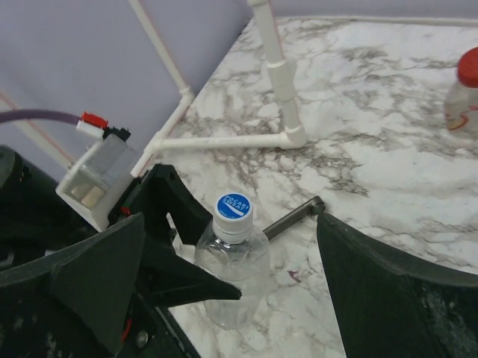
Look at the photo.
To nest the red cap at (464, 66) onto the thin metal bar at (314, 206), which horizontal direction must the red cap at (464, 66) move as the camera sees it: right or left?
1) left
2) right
1
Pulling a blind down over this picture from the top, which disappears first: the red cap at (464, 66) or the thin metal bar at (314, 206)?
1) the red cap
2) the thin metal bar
1
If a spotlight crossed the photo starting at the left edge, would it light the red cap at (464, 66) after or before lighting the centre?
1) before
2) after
2
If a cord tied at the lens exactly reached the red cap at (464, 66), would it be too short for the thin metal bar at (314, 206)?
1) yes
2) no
1
